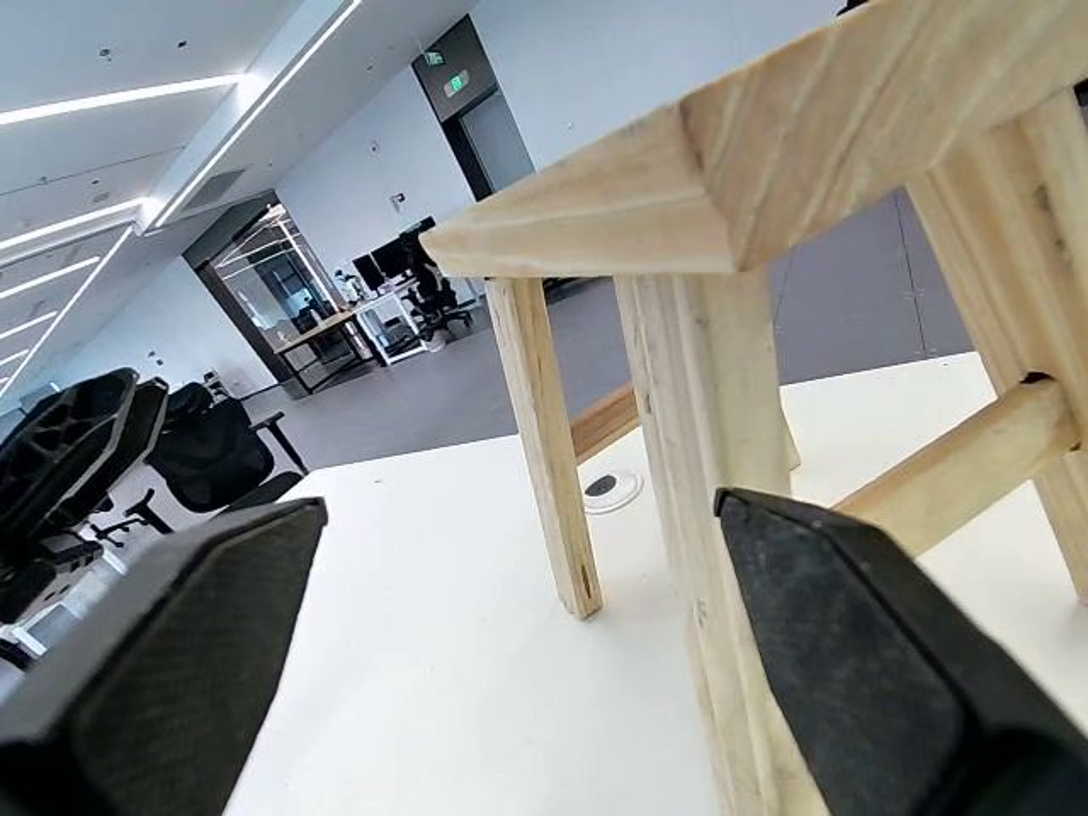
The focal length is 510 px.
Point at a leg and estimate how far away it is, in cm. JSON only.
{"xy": [519, 310], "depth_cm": 25.6}
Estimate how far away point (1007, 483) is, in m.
0.17
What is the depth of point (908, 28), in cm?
8.8
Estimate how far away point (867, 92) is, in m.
0.09
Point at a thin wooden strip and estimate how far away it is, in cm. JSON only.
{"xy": [939, 488], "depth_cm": 15.5}
